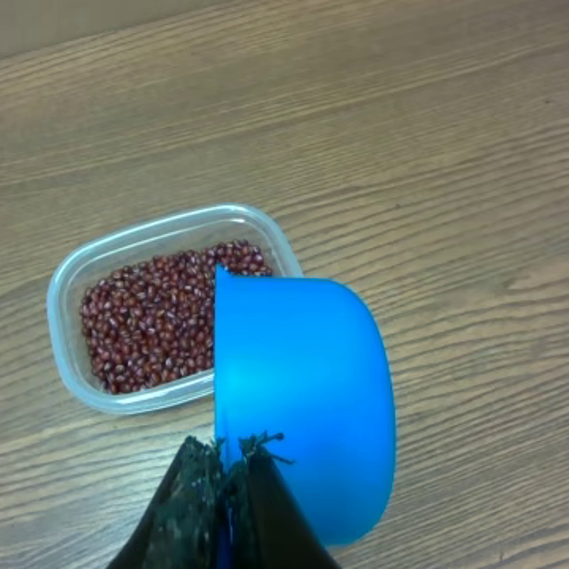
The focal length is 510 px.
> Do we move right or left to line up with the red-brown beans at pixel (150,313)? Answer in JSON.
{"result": "left"}
